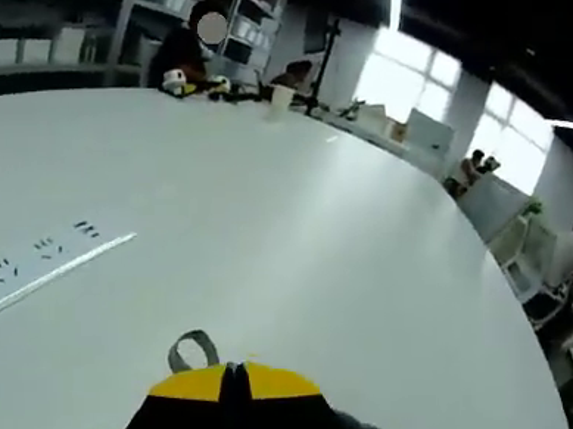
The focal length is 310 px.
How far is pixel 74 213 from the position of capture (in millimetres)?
232

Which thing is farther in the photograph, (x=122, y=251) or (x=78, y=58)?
(x=78, y=58)

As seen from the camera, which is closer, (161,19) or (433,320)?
(433,320)

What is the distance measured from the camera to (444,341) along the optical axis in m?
0.27

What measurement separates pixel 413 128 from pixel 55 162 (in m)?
5.69

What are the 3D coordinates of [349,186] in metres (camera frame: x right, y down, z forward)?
(0.134, -0.058, 0.647)

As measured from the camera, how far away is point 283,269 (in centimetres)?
28.4

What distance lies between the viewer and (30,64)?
1.35m

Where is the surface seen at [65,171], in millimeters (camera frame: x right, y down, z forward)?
(-245, -52, 285)

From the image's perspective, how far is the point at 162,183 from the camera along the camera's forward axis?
1.138 feet

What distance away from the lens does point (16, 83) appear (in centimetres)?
155.6

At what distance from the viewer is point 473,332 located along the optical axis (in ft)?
1.02

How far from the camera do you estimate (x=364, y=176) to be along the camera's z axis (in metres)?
0.81

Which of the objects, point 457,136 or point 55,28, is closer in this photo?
point 55,28

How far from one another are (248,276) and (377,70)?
5.94 meters

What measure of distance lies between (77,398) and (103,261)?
0.11 m

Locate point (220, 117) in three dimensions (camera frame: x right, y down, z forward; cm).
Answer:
(-17.6, -27.0, 82.2)

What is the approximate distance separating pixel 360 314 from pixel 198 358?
0.15 m

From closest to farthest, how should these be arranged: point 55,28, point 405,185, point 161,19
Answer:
point 405,185
point 55,28
point 161,19

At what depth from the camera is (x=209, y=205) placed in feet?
1.11

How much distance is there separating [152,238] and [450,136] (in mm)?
5704

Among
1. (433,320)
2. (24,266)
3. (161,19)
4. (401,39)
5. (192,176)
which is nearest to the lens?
(24,266)

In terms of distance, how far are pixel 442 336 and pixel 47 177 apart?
1.483 feet
